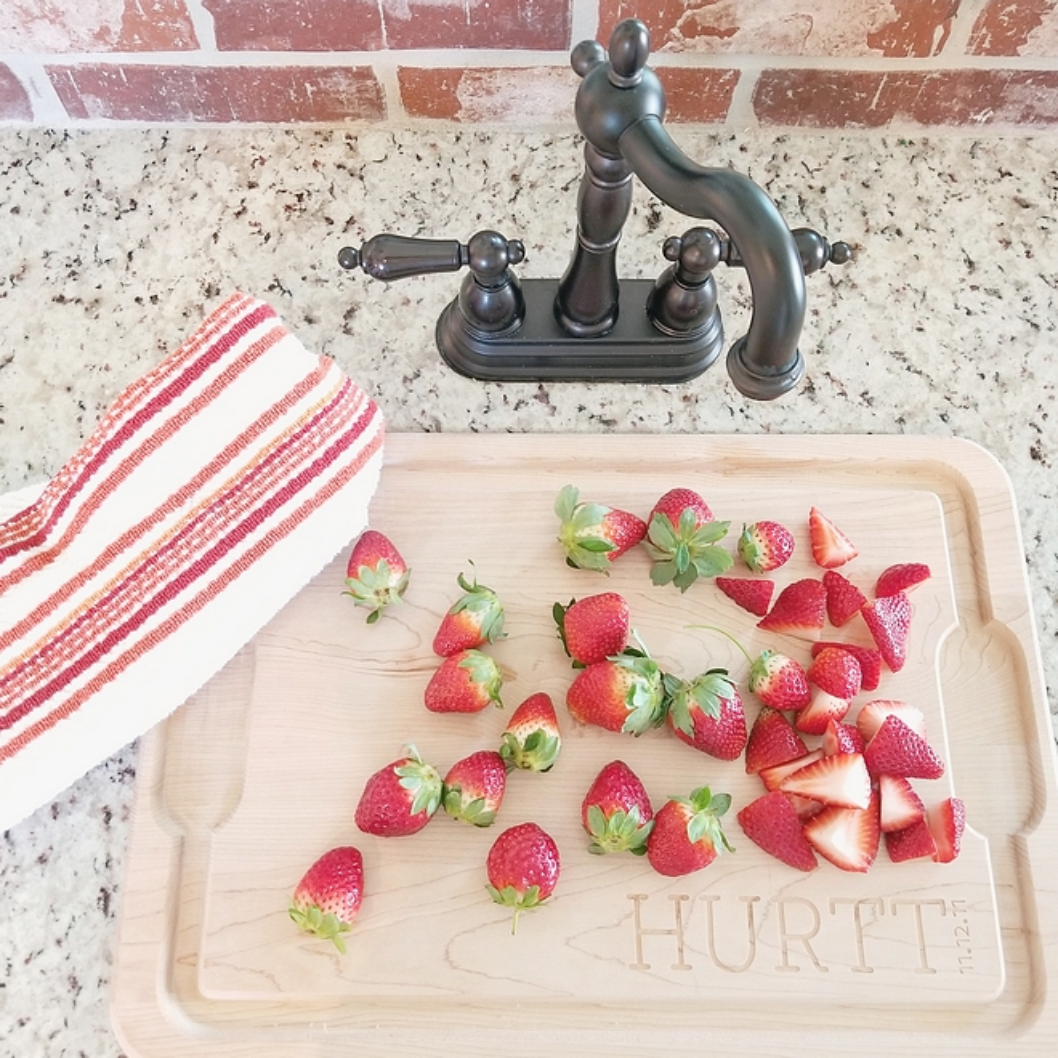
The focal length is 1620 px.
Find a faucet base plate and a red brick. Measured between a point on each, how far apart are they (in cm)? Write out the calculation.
Faucet base plate: at (577, 353), depth ≈ 87.9 cm
Red brick: at (218, 93), depth ≈ 94.2 cm
Gap in the image plane ≈ 26.0 cm
Depth gap = 94.2 - 87.9 = 6.3 cm
Straight-line distance = sqrt(gap in the image plane^2 + depth gap^2) = sqrt(26.0^2 + 6.3^2) = 26.8 cm
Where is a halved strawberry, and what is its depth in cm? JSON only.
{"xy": [829, 542], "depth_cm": 85.8}
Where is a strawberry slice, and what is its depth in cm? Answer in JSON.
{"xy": [778, 831], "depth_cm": 80.1}
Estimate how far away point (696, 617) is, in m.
0.854
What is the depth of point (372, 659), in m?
0.843
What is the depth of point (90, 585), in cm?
80.8
